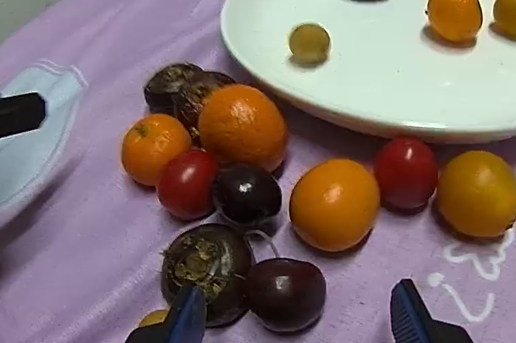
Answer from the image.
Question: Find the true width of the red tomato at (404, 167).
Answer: 1.1 inches, roughly.

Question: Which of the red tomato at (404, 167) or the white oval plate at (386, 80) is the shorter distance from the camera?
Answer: Should be the red tomato.

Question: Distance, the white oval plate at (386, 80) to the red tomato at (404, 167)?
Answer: Around 3.4 inches.

